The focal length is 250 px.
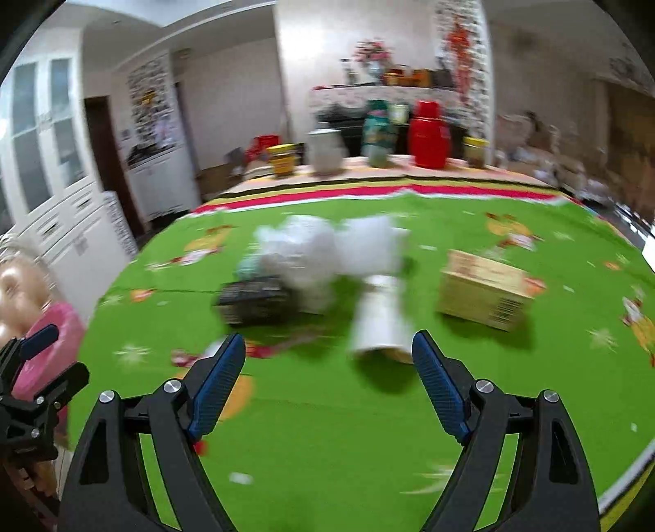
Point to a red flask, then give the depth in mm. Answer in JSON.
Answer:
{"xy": [428, 135], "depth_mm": 690}

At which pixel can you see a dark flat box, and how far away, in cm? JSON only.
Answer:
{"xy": [256, 301], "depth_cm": 24.7}

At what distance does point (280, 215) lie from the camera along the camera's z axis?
1.723 feet

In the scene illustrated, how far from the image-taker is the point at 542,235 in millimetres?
357

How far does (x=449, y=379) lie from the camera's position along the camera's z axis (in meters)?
0.078

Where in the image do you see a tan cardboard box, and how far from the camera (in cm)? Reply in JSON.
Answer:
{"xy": [482, 291], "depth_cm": 21.3}

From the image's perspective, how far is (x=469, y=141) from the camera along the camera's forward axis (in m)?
0.699

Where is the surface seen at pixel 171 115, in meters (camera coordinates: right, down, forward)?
(-2.060, -2.024, 2.346)

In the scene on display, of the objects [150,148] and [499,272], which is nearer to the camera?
[499,272]

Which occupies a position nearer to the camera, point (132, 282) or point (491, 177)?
point (132, 282)

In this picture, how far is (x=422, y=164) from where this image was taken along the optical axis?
751 mm

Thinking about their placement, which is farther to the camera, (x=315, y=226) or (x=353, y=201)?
(x=353, y=201)

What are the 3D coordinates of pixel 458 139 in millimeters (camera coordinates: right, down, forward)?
(1312, -1336, 2072)

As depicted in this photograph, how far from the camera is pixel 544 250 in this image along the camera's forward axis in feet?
1.055

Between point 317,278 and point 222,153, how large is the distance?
421.3cm

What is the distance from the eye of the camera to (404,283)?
30.6cm

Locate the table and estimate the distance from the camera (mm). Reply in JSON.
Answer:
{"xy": [327, 450], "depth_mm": 156}

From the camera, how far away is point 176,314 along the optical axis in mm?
301

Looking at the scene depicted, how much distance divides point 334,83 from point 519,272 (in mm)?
2764

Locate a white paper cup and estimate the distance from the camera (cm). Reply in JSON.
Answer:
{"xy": [382, 323], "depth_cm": 20.6}

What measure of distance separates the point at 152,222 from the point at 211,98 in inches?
84.22

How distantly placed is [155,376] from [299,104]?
2.799m
